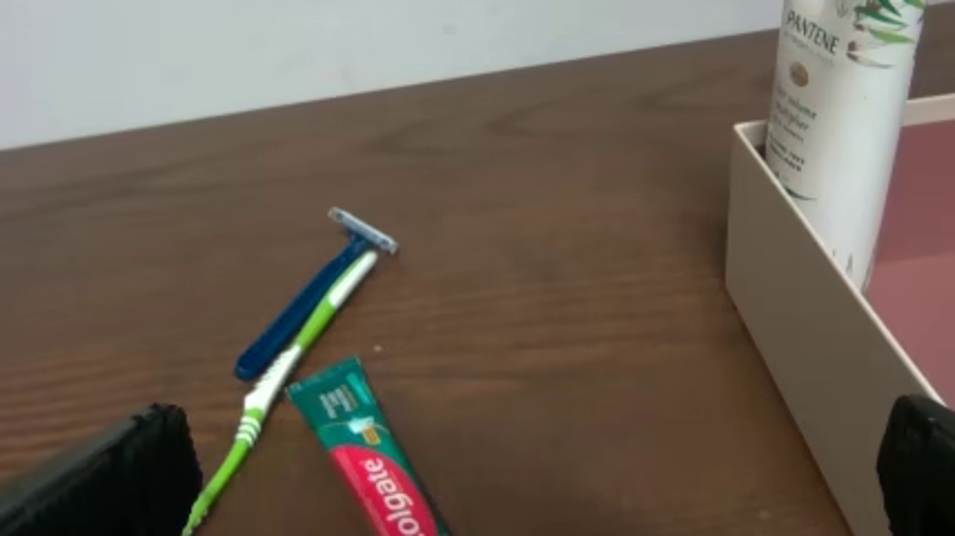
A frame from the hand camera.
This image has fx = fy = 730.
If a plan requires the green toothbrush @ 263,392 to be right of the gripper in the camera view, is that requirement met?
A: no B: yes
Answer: A
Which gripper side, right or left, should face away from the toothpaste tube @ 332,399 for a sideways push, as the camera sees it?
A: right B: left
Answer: A
